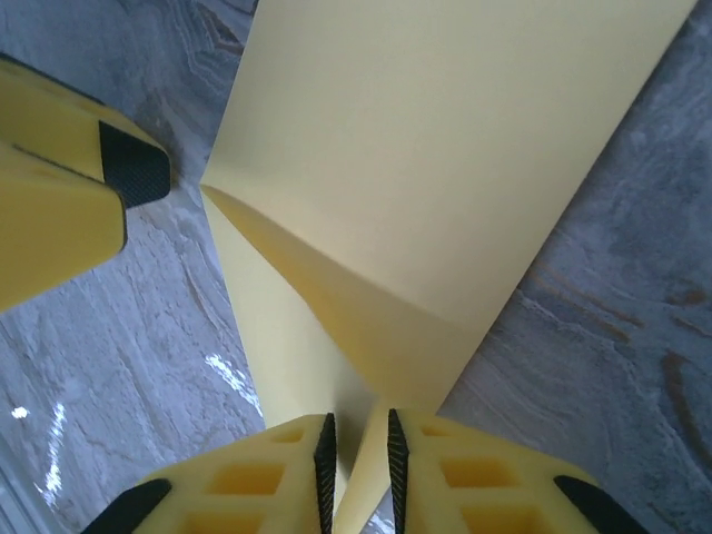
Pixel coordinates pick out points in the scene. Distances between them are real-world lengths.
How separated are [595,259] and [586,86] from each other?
32 mm

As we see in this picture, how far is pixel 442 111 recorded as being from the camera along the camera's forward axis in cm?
9.2

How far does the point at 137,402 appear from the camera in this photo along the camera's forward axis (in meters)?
0.174

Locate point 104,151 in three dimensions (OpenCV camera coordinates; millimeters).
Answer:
(-77, -35, 131)

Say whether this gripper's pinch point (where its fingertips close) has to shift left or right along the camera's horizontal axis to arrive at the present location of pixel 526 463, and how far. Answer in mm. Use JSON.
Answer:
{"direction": "right", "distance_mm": 25}

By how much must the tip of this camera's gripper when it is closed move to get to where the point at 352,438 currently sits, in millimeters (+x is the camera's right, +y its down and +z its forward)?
(-2, 8, 17)

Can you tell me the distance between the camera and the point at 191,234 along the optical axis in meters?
0.142

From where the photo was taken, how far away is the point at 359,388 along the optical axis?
108 millimetres

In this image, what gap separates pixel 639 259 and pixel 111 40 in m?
0.176

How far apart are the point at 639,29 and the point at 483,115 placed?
28mm

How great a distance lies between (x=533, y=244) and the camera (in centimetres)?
8.6

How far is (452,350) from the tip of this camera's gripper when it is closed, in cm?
2.7

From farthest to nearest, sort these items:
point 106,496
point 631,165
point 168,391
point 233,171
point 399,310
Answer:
point 106,496, point 168,391, point 233,171, point 399,310, point 631,165

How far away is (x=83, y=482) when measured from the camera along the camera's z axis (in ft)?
0.687

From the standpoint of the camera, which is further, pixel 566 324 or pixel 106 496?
pixel 106 496

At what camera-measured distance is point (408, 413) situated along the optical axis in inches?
3.42

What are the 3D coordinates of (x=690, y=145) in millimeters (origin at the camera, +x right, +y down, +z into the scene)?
(55, -20, 72)

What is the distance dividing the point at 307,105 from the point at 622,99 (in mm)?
70

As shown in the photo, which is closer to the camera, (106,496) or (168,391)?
(168,391)

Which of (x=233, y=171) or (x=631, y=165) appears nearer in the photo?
(x=631, y=165)

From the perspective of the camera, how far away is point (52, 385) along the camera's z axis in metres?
0.214

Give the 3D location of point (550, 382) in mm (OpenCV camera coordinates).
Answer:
(39, 23, 88)

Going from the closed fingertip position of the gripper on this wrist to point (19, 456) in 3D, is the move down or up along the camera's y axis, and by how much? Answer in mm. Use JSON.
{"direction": "down", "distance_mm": 74}

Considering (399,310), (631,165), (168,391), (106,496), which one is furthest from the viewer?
(106,496)

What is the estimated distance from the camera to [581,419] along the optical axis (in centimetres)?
8.6

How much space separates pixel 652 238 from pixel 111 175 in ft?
0.468

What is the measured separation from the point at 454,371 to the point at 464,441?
0.083ft
